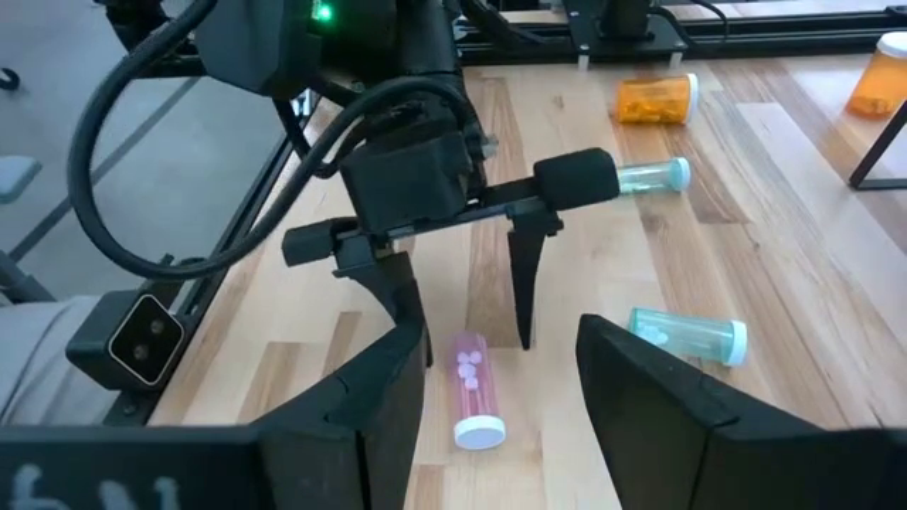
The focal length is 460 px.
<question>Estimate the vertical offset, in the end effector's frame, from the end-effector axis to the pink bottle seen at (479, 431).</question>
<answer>Down: 113 millimeters</answer>
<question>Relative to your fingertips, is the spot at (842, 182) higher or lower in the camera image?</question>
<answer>Higher</answer>
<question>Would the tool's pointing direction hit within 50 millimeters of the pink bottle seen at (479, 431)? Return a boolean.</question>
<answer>False</answer>
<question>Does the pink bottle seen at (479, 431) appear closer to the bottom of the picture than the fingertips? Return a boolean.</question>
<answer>True</answer>
